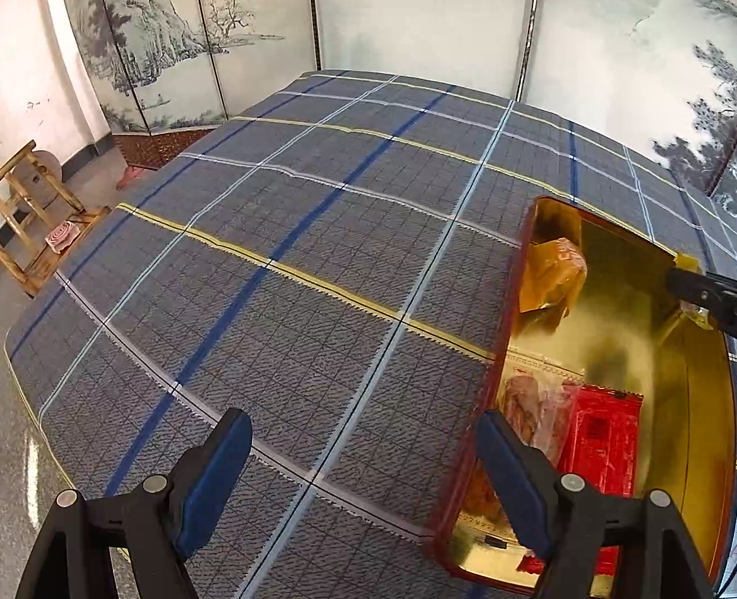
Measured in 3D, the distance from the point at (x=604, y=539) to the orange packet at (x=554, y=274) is 17 cm.
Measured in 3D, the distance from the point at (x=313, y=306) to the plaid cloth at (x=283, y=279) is 3 cm.
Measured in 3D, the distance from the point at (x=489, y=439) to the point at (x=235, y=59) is 120 cm.
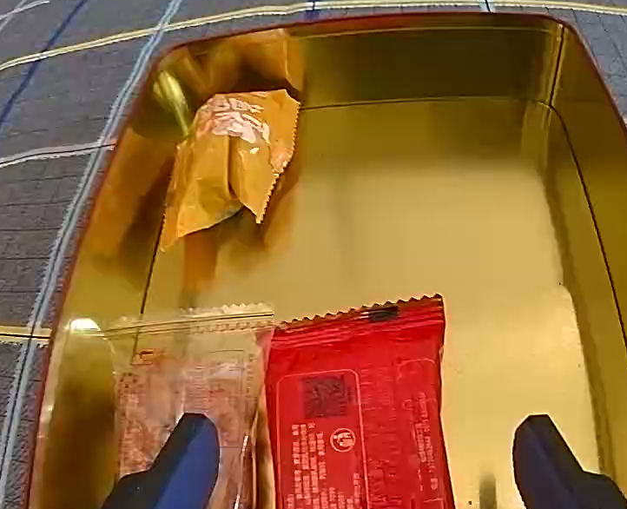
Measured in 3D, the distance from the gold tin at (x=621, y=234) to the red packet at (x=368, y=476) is 12 cm.
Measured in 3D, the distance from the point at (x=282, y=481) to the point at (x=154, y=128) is 14 cm.
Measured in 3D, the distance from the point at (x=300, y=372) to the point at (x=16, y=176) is 21 cm.
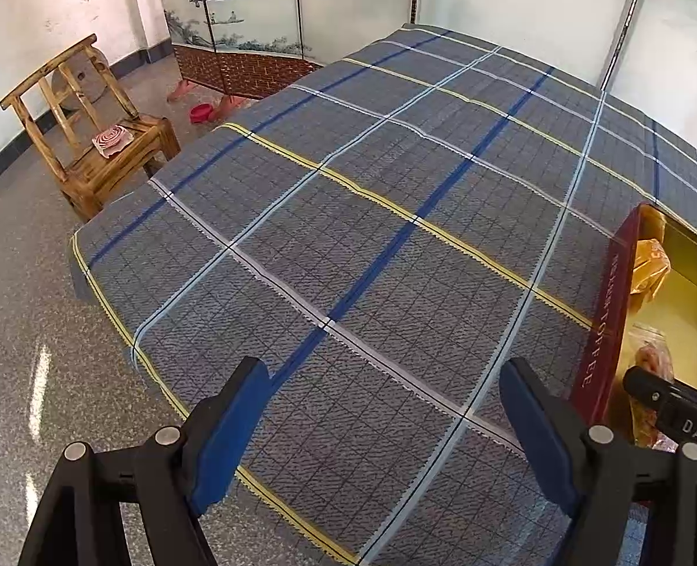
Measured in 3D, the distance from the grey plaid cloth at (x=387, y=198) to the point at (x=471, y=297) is 11 cm.
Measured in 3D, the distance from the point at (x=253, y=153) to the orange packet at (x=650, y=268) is 37 cm.
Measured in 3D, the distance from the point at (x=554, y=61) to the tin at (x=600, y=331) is 71 cm.
